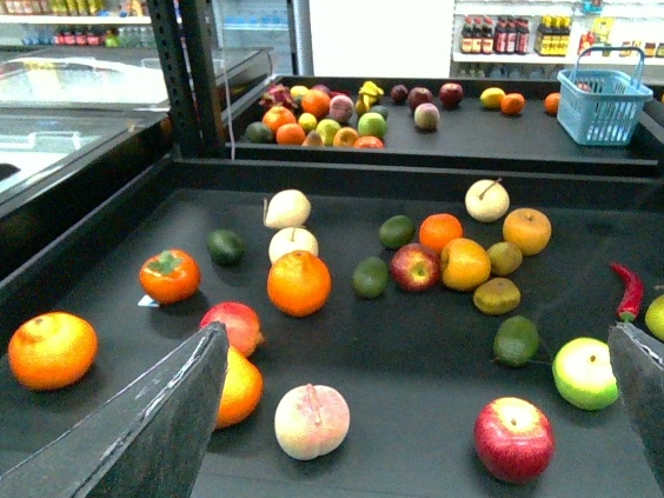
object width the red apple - 3 inches
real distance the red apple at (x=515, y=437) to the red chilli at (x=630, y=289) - 18 inches
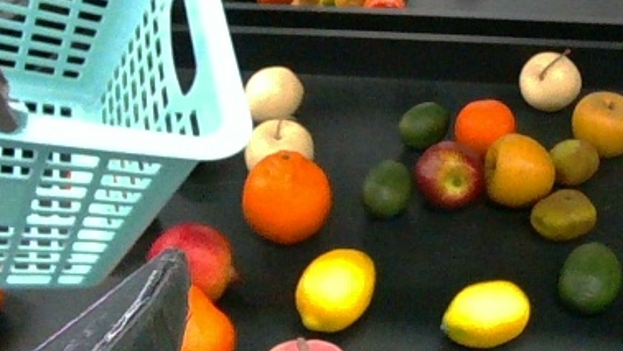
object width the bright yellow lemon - 3 inches
